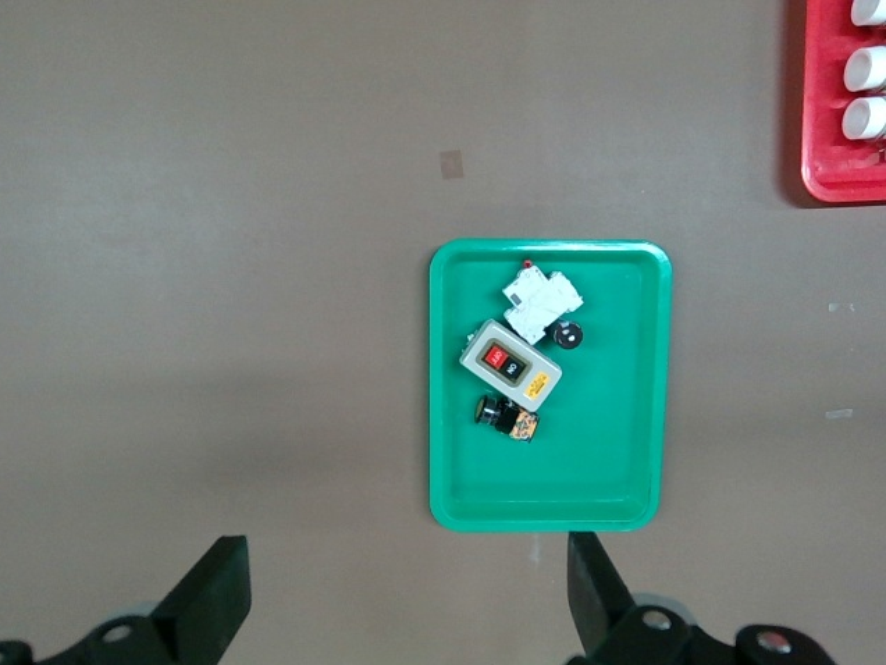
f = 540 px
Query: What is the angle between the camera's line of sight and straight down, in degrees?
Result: 6
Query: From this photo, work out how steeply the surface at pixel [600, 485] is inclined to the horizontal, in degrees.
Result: 1
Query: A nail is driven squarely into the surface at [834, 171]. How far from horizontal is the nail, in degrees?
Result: 84
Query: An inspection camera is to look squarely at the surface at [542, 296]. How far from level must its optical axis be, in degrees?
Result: 88
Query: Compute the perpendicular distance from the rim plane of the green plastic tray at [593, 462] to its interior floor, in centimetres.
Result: 2.4
